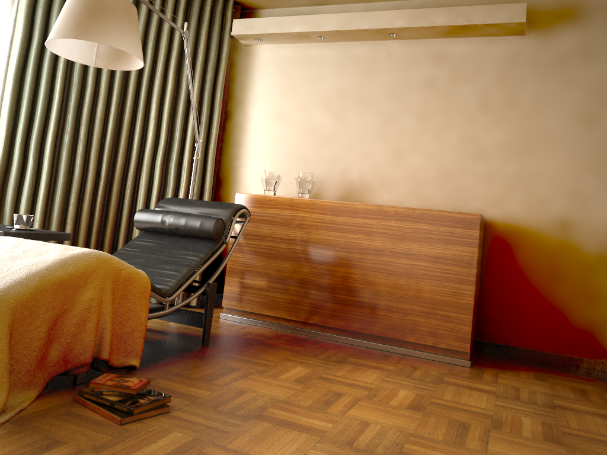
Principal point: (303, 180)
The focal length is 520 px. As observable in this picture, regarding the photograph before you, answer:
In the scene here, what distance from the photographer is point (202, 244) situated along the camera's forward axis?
2.97 metres

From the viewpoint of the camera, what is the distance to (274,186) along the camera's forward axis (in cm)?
379

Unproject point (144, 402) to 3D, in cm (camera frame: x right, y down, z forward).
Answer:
(-54, 76, 179)

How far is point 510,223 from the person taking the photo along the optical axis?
346cm

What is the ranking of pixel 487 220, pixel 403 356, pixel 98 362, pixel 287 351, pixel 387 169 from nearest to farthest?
pixel 98 362
pixel 287 351
pixel 403 356
pixel 487 220
pixel 387 169

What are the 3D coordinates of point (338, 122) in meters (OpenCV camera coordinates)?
(0.27, -0.44, 4.01)

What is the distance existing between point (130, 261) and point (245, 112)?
1830 millimetres

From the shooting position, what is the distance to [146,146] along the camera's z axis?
3.99 m

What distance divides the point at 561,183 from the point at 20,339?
3116 mm

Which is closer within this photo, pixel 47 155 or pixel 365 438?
pixel 365 438

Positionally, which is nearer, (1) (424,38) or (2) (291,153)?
(1) (424,38)

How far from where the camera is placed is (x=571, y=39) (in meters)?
3.46

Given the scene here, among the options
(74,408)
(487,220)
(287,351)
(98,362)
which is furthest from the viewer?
(487,220)

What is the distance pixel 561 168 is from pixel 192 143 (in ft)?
8.63

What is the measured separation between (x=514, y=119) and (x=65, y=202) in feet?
10.5

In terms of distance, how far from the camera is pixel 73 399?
1856 mm

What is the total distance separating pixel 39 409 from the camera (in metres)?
1.74

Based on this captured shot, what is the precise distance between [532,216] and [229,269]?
6.80 ft

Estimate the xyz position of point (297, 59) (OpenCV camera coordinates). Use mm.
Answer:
(-50, -972, 4209)

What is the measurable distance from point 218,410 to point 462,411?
1.04 meters

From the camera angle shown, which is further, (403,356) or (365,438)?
(403,356)

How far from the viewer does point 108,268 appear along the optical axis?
2126 mm

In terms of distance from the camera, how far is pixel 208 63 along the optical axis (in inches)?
164
